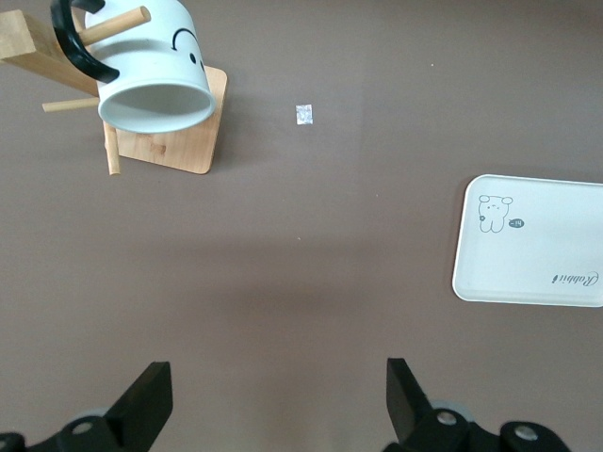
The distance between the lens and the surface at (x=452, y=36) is 56.7 cm.
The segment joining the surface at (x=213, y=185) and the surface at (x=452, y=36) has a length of 44.5 cm.
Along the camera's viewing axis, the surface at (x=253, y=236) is 60.3 cm out.
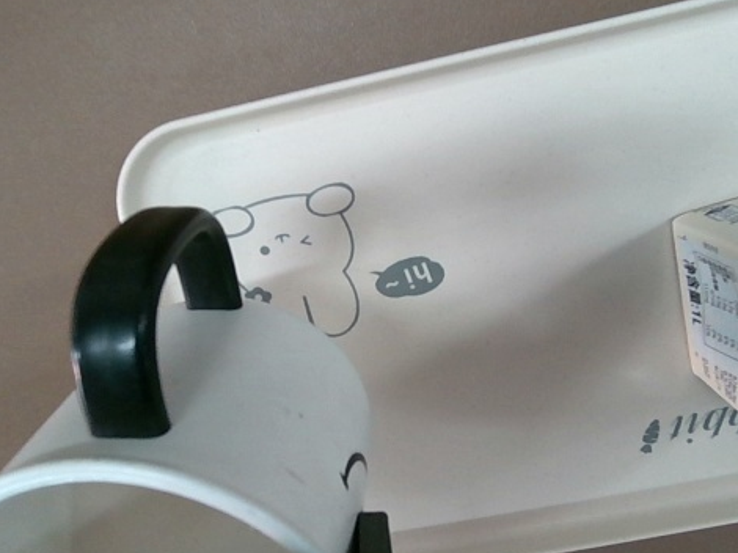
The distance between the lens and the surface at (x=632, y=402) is 26.0 cm.
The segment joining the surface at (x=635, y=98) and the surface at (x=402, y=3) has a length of 9.2 cm.
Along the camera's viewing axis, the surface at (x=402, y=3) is 22.4 cm out.
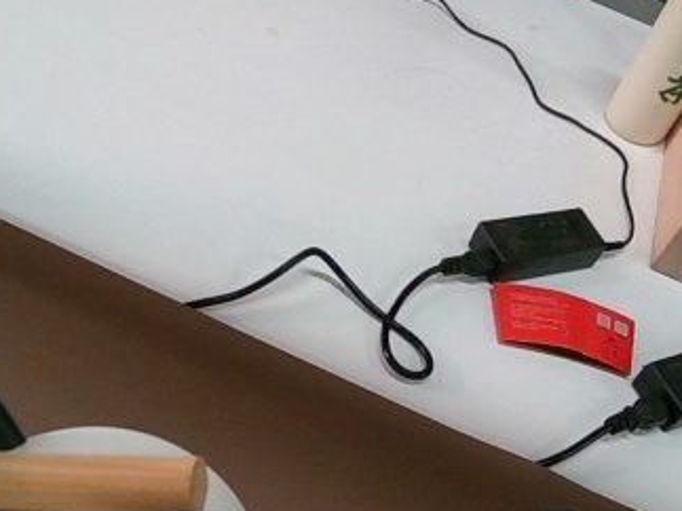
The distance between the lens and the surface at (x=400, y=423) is 55.0 cm.
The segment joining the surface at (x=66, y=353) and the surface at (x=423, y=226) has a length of 30.4 cm.
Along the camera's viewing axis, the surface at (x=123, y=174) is 64.6 cm out.
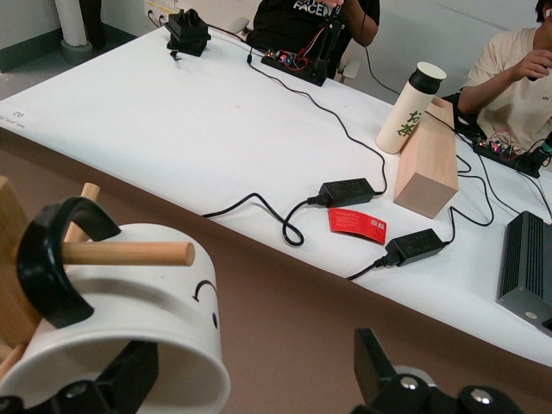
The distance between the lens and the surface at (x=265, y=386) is 41.6 cm.
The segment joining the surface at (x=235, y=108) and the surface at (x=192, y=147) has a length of 18.8 cm.
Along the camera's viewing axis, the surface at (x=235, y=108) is 80.8 cm out.
